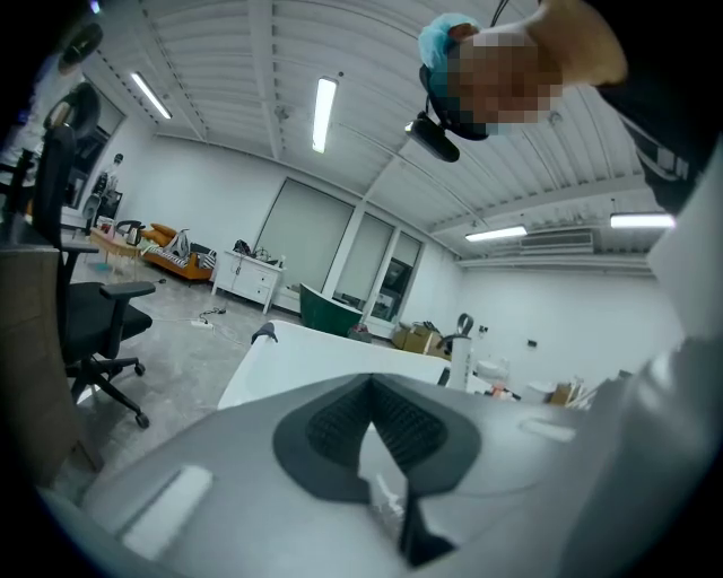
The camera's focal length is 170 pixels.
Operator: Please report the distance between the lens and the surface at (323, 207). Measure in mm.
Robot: About 3121 mm from the camera.
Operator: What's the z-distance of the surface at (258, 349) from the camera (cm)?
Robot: I'd estimate 51.7 cm.
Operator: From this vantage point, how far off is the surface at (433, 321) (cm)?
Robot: That's 400.1 cm.
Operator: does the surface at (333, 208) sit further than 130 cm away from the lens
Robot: yes
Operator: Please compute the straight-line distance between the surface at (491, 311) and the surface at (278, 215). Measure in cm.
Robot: It comes to 474.9 cm.
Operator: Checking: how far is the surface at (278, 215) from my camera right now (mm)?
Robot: It's roughly 2873 mm from the lens.
